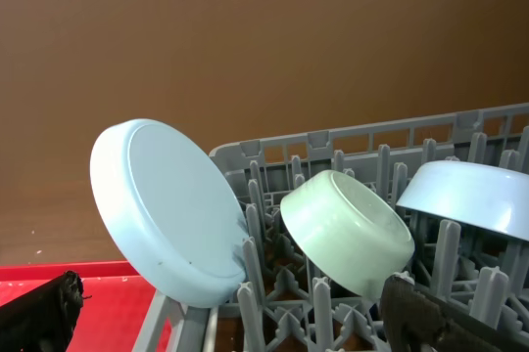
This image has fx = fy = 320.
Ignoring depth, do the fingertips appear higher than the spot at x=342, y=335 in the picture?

Yes.

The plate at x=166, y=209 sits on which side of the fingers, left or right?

The answer is left.

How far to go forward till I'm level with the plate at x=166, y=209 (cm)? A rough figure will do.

About 13 cm, forward only.

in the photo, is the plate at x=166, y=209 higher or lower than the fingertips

The plate at x=166, y=209 is higher in the photo.

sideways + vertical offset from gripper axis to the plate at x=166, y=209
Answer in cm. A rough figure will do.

Shift 5 cm to the left and 5 cm down.

